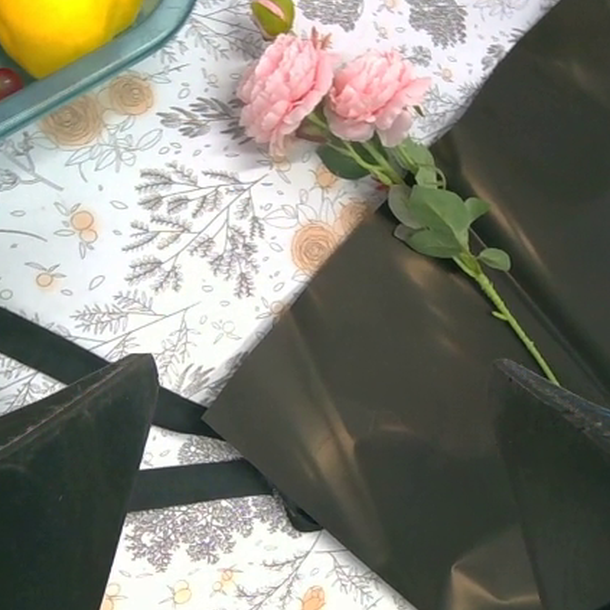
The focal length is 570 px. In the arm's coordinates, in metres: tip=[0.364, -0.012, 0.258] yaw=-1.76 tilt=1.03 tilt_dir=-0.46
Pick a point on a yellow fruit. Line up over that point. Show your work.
Yellow fruit: at (52, 3)
Where the gripper would land: (172, 360)
Offset right in the image ≈ -0.077 m
Offset up in the image ≈ 0.179 m
Image right, in the arm's axes = (cos(yaw), sin(yaw)) = (cos(-1.76), sin(-1.76)) = (-0.188, -0.982)
Image up, in the arm's axes = (-sin(yaw), cos(yaw)) = (0.982, -0.188)
Move = offset right × image right + offset up × image up = -0.077 × (-0.188, -0.982) + 0.179 × (0.982, -0.188) = (0.190, 0.042) m
New position = tip + move = (0.364, -0.012) + (0.190, 0.042) = (0.554, 0.030) m
Distance to move = √(0.190² + 0.042²) = 0.195 m
Lined up to begin with (within 0.02 m)? 0.195 ≥ 0.02, so no
